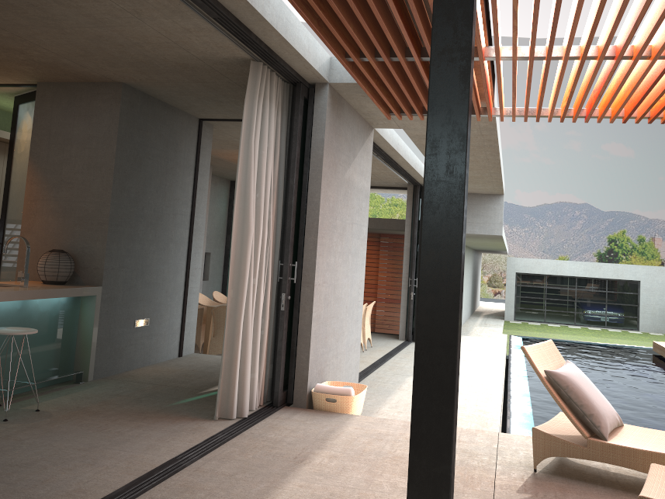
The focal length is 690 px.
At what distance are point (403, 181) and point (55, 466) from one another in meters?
10.5

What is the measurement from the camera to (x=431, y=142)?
2.02 m

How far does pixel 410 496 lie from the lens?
2.02 meters

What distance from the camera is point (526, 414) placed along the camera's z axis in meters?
8.07

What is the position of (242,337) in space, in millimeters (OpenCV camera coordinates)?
(-736, 712, 5721)

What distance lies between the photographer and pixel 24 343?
6.06m

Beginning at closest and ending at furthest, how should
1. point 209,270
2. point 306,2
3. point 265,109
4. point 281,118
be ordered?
point 306,2 < point 265,109 < point 281,118 < point 209,270

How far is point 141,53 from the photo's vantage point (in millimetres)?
5741

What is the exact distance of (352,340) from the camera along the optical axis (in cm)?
795

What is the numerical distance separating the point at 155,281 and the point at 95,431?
2.94 meters

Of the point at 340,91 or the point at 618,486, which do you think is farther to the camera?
the point at 340,91

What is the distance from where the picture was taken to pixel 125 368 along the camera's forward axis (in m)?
7.37

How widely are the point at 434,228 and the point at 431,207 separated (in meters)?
0.06

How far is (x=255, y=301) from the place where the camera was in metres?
5.94

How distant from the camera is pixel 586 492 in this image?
4.43 meters

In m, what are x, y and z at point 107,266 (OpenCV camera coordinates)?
(-2.23, 0.16, 6.88)

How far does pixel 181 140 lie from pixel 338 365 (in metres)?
3.23

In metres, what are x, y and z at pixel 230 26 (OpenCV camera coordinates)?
(-0.72, -1.57, 4.72)

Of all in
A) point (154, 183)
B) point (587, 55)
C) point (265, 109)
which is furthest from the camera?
point (154, 183)

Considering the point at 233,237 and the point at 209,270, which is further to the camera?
the point at 209,270

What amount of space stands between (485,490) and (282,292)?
254cm

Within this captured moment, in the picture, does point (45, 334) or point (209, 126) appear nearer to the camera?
point (45, 334)

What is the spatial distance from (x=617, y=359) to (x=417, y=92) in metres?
10.0
